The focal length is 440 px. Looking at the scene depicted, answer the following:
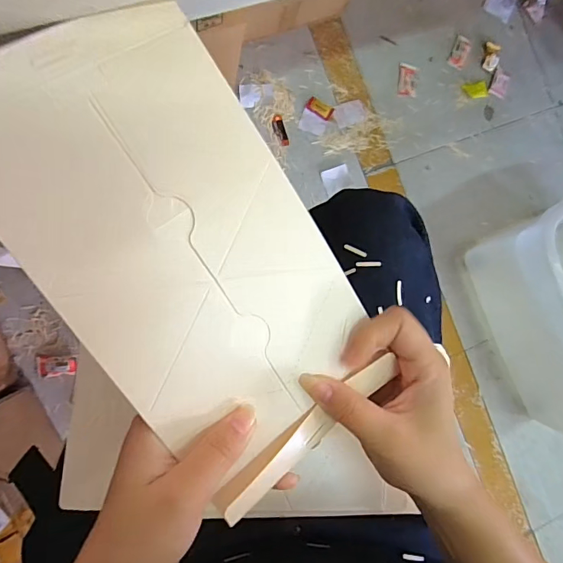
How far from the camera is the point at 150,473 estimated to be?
0.200 meters

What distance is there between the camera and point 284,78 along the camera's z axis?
93.9 cm

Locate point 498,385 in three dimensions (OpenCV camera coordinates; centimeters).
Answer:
(49.1, 23.6, 99.4)

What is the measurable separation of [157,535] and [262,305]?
0.114 meters

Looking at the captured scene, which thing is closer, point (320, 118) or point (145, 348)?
point (145, 348)

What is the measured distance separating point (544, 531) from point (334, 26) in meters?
1.226

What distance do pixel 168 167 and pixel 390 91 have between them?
2.962 ft

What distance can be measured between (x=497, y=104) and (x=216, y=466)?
1.109 m

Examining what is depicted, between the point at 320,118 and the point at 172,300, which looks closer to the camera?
the point at 172,300

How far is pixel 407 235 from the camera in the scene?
1.363ft

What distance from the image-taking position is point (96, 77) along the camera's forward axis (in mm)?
196

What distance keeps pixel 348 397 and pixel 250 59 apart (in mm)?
884

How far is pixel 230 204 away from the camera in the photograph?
0.219 meters

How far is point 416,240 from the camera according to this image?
42.2 cm

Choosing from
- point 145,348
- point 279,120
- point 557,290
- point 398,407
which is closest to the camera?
point 145,348

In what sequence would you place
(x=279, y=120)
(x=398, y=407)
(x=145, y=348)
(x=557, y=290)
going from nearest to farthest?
1. (x=145, y=348)
2. (x=398, y=407)
3. (x=557, y=290)
4. (x=279, y=120)

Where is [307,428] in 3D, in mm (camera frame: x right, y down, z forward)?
(14, 81, 242)

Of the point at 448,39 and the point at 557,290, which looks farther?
the point at 448,39

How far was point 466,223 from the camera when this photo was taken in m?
1.032

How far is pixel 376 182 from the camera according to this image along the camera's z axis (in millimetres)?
968

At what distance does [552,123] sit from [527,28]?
0.238 meters

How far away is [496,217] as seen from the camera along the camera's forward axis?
103.5cm

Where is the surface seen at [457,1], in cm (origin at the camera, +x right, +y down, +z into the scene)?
(40.3, -64.1, 100.7)
